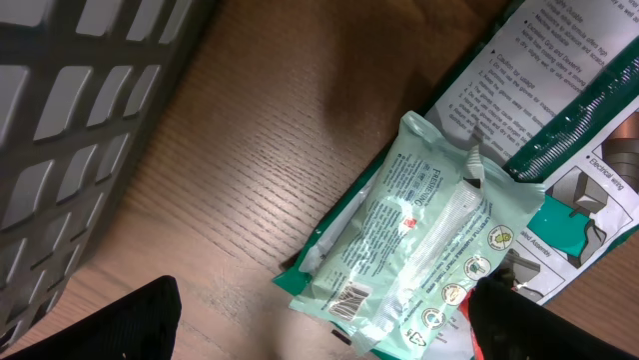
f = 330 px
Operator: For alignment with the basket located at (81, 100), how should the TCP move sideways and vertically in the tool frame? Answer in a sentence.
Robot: Go 80 mm to the left and 49 mm up.
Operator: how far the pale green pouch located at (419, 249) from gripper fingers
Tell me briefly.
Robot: approx 89 mm
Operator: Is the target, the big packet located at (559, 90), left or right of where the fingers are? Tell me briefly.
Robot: Right for the big packet located at (559, 90).
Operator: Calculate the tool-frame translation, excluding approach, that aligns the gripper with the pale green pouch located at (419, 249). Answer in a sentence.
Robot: The sideways and vertical offset from the gripper's axis to the pale green pouch located at (419, 249) is 51 mm to the right and 34 mm down.
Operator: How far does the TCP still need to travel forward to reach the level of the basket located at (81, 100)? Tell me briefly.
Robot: Still 38 mm.
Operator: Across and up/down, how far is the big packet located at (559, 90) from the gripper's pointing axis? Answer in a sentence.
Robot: In gripper coordinates, pointing the fingers straight at the big packet located at (559, 90) calls for a shift of 118 mm to the right and 42 mm up.
